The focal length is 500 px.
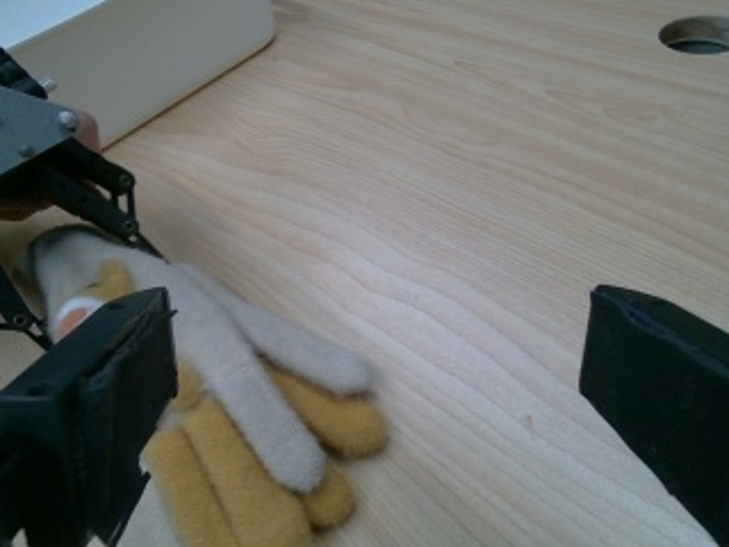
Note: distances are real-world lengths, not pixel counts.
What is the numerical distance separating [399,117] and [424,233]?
0.361 feet

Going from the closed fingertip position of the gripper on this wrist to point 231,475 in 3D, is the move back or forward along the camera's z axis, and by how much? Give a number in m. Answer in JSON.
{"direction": "forward", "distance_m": 0.058}

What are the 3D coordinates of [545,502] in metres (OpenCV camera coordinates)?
(0.063, 0.080, 0.177)

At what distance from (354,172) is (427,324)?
0.401 feet

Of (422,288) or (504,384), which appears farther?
(422,288)

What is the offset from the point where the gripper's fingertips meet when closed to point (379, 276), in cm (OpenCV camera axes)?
(0.5, -0.5, 14.0)

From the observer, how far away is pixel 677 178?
263mm

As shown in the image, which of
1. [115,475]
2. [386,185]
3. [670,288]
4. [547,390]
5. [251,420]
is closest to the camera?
[115,475]

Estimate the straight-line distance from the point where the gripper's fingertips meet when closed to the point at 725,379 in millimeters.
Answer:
65

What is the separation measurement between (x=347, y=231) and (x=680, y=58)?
0.799 feet

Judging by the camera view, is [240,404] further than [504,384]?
No

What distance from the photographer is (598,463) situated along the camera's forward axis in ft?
0.600

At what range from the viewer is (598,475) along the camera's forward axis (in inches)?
7.10

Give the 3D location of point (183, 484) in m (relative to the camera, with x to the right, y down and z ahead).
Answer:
(-0.064, 0.075, 0.171)

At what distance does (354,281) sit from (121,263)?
0.369 feet

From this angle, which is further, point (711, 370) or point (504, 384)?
point (504, 384)

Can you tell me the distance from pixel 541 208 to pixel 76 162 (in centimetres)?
23.1

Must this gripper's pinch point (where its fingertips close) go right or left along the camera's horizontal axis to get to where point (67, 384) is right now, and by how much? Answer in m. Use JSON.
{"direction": "left", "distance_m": 0.040}

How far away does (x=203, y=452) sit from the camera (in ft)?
0.577

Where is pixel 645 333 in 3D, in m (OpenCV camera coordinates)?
(0.044, 0.009, 0.079)

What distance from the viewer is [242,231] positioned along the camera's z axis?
0.292m

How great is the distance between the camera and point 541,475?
7.20 inches

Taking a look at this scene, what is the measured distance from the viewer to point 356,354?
227 millimetres

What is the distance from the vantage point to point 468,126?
1.044 ft

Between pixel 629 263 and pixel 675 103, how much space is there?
12.9 cm

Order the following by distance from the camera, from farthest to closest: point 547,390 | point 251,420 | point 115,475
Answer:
point 547,390 → point 251,420 → point 115,475

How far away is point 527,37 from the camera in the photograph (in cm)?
37.2
